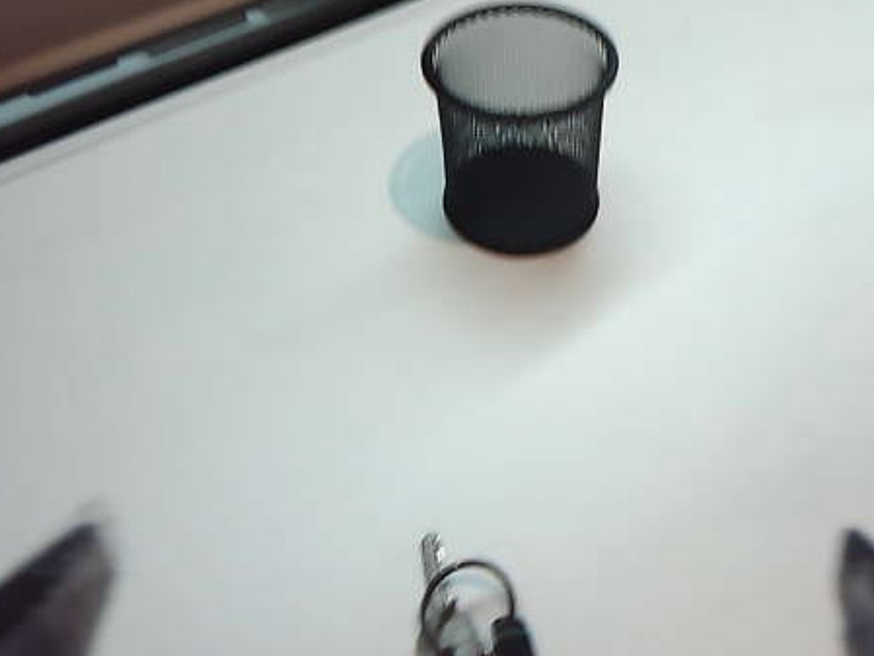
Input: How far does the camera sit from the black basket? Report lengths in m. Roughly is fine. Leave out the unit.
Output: 0.46
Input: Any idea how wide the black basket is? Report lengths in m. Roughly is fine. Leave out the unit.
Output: 0.07
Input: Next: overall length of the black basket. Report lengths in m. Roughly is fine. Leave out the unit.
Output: 0.12
